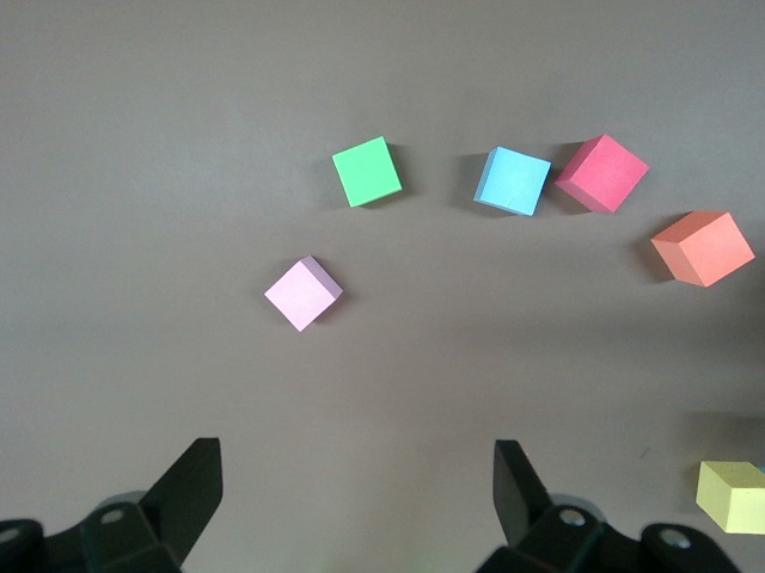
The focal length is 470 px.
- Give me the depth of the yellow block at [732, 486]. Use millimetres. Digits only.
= 558
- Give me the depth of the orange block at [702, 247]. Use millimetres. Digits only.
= 504
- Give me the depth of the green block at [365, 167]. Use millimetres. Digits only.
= 508
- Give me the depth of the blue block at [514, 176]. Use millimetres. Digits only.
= 503
